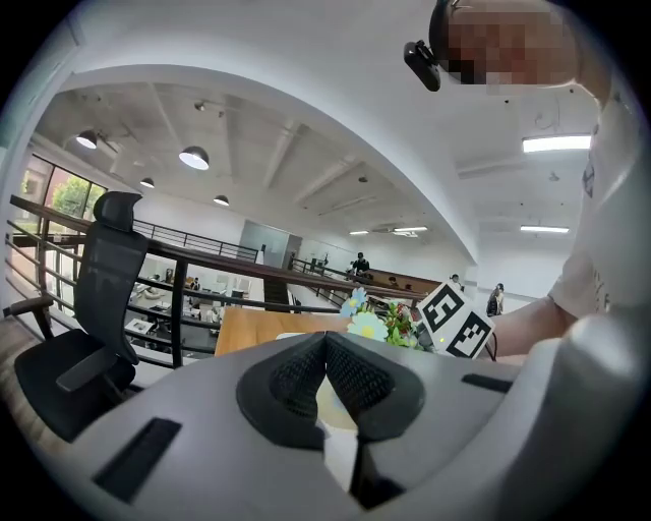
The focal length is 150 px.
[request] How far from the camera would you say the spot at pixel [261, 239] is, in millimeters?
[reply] 6377 mm
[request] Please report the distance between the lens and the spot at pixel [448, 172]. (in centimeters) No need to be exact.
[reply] 207 cm
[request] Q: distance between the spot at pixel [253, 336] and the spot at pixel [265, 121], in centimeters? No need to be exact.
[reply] 396 cm
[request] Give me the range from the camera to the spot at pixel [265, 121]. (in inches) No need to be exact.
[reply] 100 in
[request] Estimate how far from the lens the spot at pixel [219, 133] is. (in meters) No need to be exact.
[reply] 2.74 m
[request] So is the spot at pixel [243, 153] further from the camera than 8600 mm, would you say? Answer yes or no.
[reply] no
